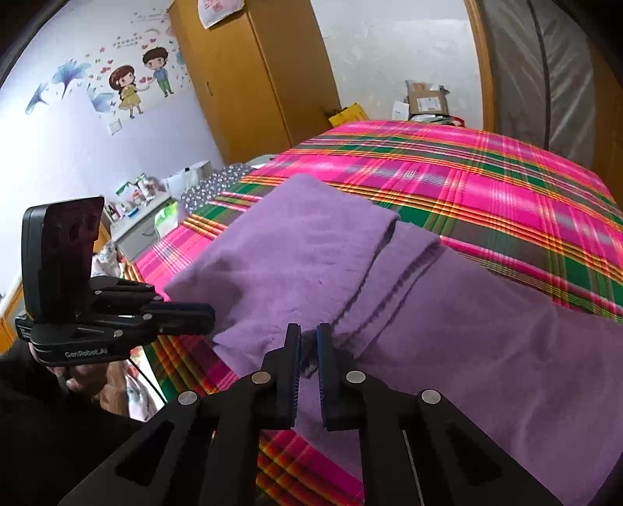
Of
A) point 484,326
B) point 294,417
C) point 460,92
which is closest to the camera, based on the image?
point 294,417

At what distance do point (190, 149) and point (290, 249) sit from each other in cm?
179.5

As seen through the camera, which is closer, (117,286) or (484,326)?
(484,326)

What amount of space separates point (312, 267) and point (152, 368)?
0.588 ft

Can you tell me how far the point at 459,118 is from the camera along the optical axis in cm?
94.5

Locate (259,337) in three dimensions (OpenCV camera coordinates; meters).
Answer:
(-0.035, 0.047, 0.156)

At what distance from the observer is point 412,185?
0.923ft

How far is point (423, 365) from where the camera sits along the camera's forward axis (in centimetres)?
11.8

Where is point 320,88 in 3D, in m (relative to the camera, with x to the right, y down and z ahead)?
(0.063, -1.117, 1.200)

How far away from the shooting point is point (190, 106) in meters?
1.335

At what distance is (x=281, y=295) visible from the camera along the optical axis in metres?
0.176

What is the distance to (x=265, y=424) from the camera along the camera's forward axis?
6.6 centimetres

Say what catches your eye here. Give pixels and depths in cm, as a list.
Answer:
- purple garment (311,249): 19.1 cm
- plaid bed (486,183): 24.9 cm

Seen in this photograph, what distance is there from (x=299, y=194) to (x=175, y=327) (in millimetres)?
176

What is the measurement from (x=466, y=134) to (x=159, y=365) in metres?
0.673

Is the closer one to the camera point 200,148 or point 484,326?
point 484,326

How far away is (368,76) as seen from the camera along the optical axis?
3.615 feet

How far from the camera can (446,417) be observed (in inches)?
2.11
